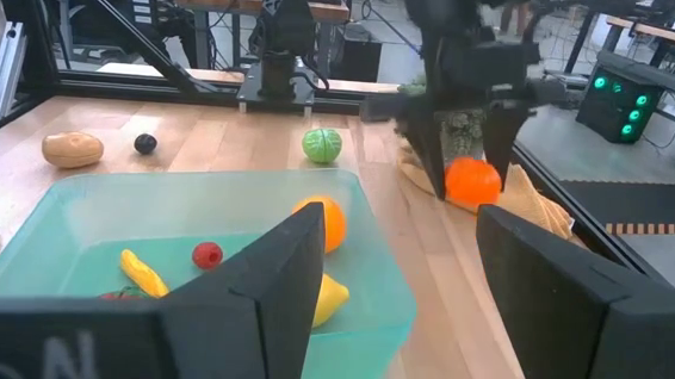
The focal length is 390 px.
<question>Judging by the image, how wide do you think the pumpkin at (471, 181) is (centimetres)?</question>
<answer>Approximately 4.8 centimetres.</answer>
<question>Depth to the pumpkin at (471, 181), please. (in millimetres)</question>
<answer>Its depth is about 339 millimetres.</answer>
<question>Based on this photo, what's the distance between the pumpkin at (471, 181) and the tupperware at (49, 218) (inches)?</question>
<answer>It comes to 13.1 inches.</answer>
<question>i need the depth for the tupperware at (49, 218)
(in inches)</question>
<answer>11.0 inches or so.</answer>
